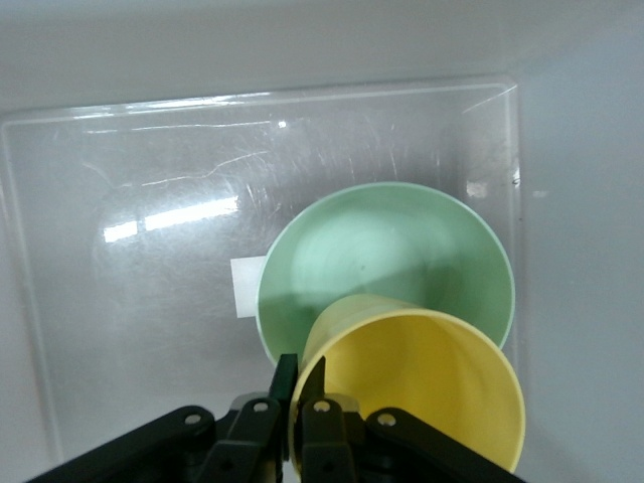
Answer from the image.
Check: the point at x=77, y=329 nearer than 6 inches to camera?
no

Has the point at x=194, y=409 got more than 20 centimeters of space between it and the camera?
no

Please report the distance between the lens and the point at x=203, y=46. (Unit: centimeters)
16.0 centimeters

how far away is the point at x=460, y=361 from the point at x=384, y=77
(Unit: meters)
0.153 meters

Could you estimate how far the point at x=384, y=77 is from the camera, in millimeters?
216 millimeters

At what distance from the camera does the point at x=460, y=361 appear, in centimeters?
16.6 centimeters

